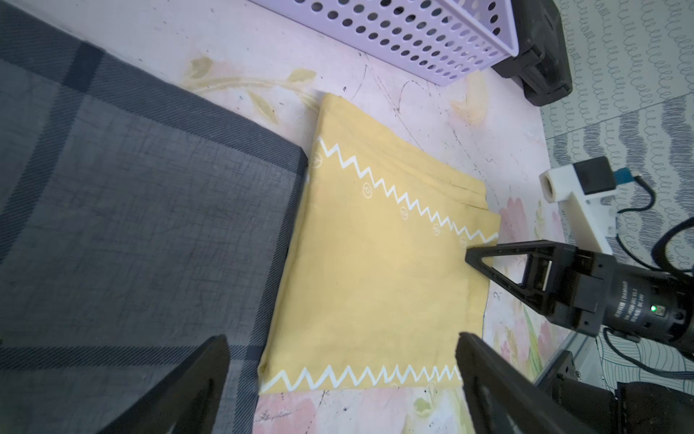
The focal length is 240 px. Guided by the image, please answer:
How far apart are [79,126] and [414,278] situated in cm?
23.5

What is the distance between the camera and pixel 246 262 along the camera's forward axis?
0.472 ft

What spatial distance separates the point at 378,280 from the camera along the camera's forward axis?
19.7 cm

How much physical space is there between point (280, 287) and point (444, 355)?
0.19 m

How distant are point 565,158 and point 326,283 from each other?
694 mm

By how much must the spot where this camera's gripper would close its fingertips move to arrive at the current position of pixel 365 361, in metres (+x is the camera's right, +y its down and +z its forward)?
(0.017, 0.056, 0.091)

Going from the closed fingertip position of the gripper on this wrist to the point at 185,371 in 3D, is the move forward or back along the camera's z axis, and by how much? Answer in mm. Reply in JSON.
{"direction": "back", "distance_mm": 22}

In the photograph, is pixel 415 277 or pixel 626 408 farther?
pixel 626 408

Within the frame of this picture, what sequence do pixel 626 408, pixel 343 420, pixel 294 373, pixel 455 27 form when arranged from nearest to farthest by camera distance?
pixel 294 373 → pixel 343 420 → pixel 455 27 → pixel 626 408

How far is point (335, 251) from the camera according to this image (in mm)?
174

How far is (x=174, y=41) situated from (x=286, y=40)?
0.262 ft

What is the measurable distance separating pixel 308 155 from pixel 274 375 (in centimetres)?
13.9

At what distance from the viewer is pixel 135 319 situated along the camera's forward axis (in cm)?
11.6

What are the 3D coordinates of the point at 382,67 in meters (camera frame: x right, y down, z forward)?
(0.042, -0.143, 0.257)

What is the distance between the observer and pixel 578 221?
24.5cm

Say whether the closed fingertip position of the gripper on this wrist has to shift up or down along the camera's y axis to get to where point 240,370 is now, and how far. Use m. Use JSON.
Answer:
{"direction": "down", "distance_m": 0.033}

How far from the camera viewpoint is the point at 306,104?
0.643 feet

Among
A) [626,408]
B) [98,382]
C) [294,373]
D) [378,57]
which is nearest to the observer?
[98,382]

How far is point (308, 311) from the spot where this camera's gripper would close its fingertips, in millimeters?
67

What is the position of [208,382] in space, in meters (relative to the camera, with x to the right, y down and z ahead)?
(-0.046, 0.055, 0.083)

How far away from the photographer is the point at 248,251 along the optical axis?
14.6 centimetres

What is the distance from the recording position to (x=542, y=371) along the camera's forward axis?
379mm

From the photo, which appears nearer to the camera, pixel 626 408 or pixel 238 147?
pixel 238 147

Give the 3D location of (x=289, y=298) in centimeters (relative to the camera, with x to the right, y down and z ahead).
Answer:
(-3.3, 5.0, 15.0)

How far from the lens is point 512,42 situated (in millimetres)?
260

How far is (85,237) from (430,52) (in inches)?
11.67

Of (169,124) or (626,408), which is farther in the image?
(626,408)
